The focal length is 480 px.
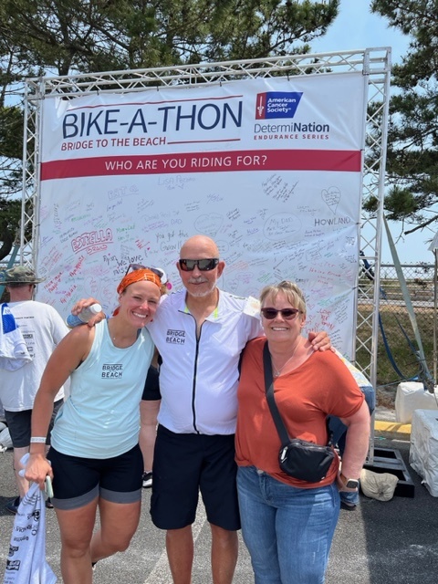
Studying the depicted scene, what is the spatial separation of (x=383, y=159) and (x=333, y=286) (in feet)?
4.22

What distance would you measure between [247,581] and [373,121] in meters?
4.22

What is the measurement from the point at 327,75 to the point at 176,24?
5945 millimetres

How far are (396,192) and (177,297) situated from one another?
22.7ft

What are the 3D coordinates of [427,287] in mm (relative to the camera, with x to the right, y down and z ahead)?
(4141, -82, 9484)

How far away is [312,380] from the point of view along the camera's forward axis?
1.87m

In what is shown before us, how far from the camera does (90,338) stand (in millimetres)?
2158

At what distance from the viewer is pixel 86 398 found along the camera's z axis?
216 cm

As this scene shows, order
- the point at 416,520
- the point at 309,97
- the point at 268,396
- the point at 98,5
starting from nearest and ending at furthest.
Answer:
the point at 268,396, the point at 416,520, the point at 309,97, the point at 98,5

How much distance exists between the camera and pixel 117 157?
5.41m

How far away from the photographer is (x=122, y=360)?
7.17ft

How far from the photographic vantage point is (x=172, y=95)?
526 centimetres

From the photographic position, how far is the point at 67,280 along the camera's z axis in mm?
5605

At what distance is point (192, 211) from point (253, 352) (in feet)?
10.9

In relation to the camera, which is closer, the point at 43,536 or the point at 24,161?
the point at 43,536

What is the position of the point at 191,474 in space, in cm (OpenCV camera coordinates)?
(-13, 85, 223)

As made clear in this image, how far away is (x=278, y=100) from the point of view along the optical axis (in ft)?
16.0

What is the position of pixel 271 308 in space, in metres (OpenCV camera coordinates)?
(0.22, 0.07, 1.96)

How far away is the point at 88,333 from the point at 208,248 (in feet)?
2.22

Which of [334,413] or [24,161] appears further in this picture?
[24,161]

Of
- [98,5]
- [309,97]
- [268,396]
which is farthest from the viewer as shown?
[98,5]

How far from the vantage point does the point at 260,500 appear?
6.50 feet
